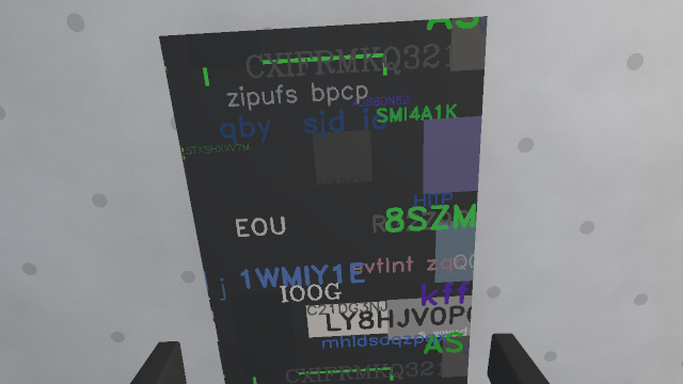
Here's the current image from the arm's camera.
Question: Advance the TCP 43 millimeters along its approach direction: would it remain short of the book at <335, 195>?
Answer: Yes

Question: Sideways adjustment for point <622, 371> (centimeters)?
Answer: 16.0 centimeters right

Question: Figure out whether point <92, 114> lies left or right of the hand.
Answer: Left

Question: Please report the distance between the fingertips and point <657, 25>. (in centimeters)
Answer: 18.6 centimeters

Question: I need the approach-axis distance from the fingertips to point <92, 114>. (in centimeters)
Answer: 9.9 centimeters

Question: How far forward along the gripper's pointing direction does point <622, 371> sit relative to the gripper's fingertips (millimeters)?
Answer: 98 millimeters

